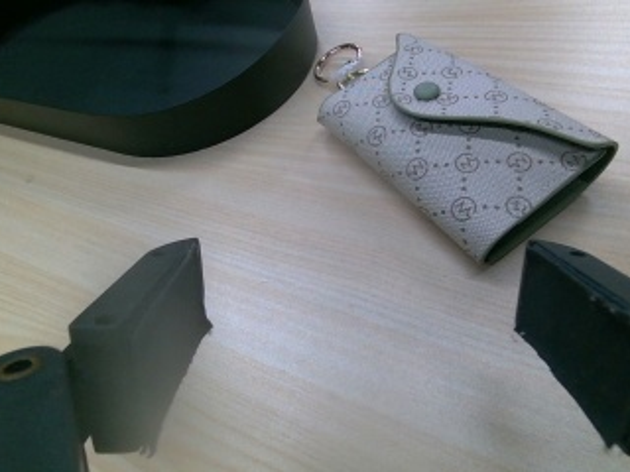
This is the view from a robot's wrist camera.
- Need the camera-distance difference: the spot at (75, 117) minus the spot at (449, 229).
A) 7.0 cm B) 5.0 cm C) 3.5 cm
- A
- distance from the spot at (449, 229) to the spot at (613, 32)?
A) 29.5 cm B) 14.7 cm C) 59.2 cm
- B
- Which has the larger depth value, the spot at (613, 32) or the spot at (524, 303)?
A) the spot at (613, 32) B) the spot at (524, 303)
- A
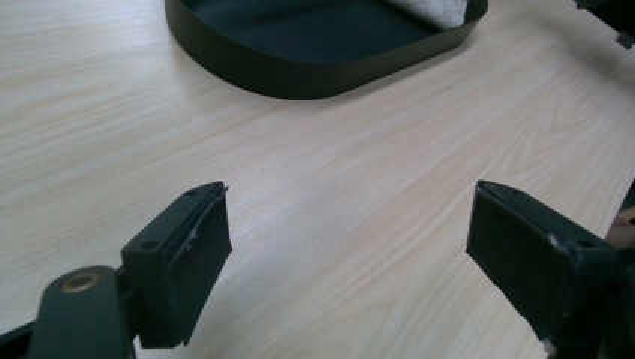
- distance from the spot at (113, 71) to the spot at (205, 235)?
A) 14.4 cm B) 23.9 cm
- A
- Which has the larger depth value, the spot at (454, 202) or the spot at (547, 308)?
A) the spot at (454, 202) B) the spot at (547, 308)
- A
